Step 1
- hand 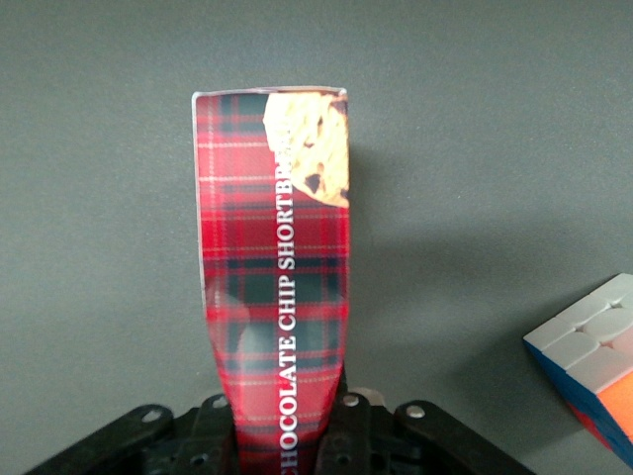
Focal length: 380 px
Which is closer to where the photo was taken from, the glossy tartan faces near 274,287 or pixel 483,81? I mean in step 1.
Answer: The glossy tartan faces near 274,287
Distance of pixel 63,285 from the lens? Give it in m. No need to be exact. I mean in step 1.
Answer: 0.19 m
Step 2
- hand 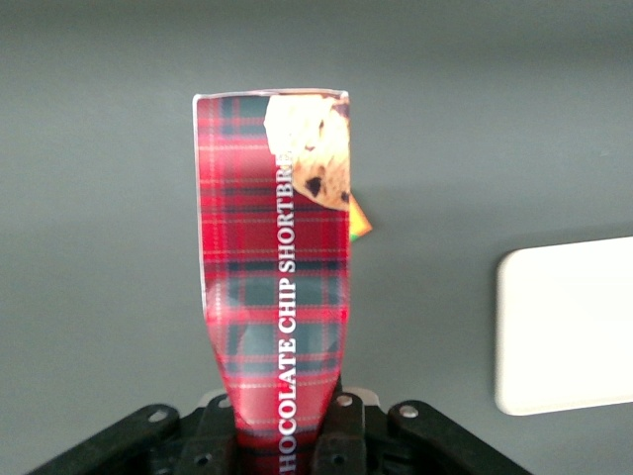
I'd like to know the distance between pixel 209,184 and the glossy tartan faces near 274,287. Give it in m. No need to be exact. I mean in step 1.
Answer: 0.03 m
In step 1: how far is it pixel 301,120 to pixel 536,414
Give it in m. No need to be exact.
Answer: 0.18 m
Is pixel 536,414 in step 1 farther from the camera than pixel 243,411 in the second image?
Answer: Yes
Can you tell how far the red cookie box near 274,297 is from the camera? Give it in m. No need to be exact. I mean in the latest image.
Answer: 0.10 m
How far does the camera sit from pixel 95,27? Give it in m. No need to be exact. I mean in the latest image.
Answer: 0.45 m
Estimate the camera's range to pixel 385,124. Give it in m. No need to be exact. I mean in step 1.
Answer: 0.18 m
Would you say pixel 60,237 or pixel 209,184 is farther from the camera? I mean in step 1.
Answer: Pixel 60,237
